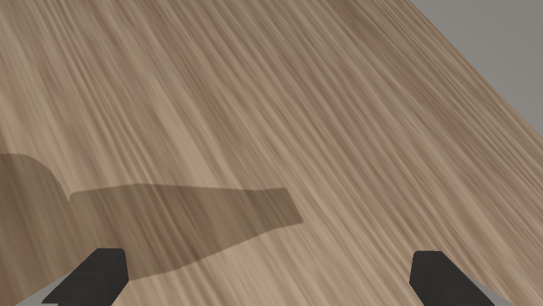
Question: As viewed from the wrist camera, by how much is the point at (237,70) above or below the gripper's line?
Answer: up 6.0 cm

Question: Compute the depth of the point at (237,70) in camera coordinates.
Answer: approx. 18.4 cm

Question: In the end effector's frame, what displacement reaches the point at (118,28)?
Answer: left 7.8 cm, up 8.0 cm, forward 9.6 cm

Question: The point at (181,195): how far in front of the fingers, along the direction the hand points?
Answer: approx. 3.8 cm

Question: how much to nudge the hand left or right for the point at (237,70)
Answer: left 1.8 cm

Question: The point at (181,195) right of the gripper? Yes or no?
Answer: no

